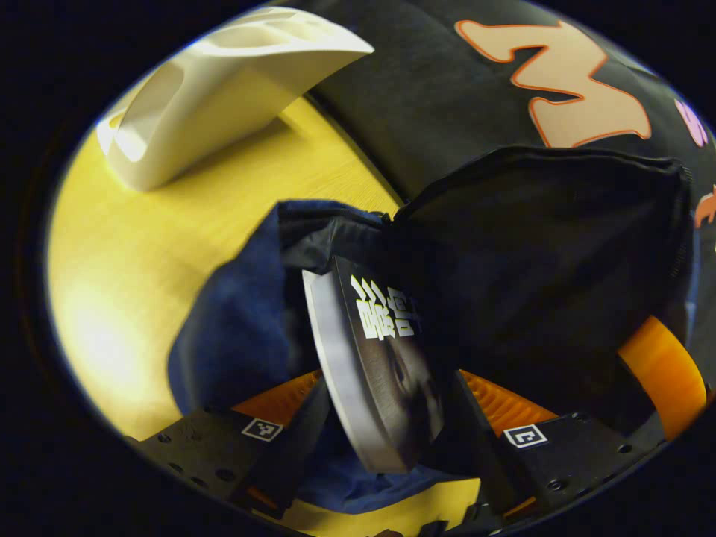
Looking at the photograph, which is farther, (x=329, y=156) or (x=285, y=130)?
(x=329, y=156)

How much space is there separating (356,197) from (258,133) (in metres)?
0.185

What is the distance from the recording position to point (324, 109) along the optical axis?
0.384 m

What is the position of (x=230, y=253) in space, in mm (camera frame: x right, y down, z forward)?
(-98, -13, 164)

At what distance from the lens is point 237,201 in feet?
0.611

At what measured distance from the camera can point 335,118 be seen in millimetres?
391

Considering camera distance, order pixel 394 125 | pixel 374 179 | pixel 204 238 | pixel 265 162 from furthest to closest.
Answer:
pixel 374 179 > pixel 394 125 > pixel 265 162 > pixel 204 238

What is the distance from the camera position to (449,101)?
27.2 cm

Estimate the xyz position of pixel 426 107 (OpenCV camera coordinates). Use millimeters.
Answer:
(97, -301, 296)

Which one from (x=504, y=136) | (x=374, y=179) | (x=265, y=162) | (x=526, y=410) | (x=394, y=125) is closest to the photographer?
(x=526, y=410)

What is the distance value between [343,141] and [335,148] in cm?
5.2

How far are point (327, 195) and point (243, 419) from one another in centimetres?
28.7

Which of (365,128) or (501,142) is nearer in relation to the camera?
(501,142)

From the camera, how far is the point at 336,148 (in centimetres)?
37.3

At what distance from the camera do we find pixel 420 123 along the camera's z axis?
1.065ft

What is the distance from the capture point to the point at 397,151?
0.383 metres

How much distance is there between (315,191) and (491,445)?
30.8 cm

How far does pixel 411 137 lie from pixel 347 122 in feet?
0.434

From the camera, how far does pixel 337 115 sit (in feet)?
1.248

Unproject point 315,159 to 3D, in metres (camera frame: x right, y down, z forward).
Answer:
(-0.067, -0.177, 0.312)

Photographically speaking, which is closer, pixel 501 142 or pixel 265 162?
pixel 265 162

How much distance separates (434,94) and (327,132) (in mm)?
203

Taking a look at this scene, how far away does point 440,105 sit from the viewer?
285 mm
